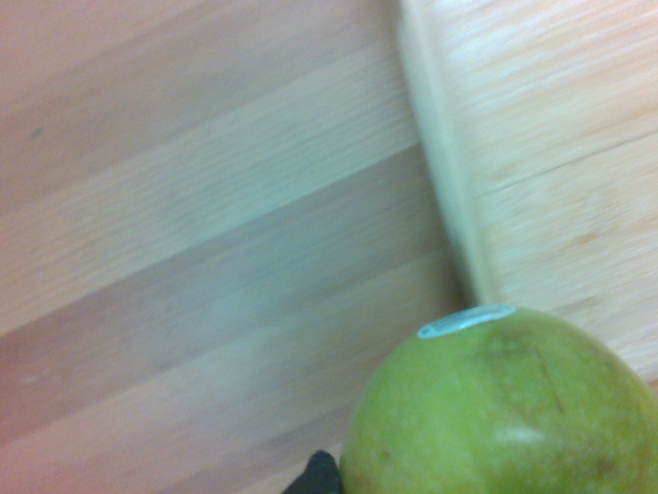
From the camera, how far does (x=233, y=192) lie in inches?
9.91

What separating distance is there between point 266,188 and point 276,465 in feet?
0.373

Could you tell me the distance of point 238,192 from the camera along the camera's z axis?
0.825 feet

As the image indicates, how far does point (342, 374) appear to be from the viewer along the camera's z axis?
0.257 meters

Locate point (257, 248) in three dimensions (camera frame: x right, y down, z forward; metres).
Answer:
(-0.030, 0.003, 0.253)

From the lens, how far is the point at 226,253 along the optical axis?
254 mm

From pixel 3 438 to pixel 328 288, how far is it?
0.487ft

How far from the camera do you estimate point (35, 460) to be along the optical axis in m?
0.260

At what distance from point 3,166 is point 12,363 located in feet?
0.266

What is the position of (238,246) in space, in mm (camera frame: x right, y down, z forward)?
(-38, 2, 253)

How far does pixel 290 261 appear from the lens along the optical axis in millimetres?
254

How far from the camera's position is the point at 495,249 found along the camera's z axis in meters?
0.243

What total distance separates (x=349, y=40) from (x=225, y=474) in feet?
0.600

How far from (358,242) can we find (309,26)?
88 mm

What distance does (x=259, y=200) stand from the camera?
0.251 m

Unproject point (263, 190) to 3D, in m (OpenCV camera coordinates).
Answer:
(-0.027, -0.020, 0.251)

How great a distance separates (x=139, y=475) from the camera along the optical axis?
0.850 feet

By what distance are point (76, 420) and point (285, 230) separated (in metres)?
0.117
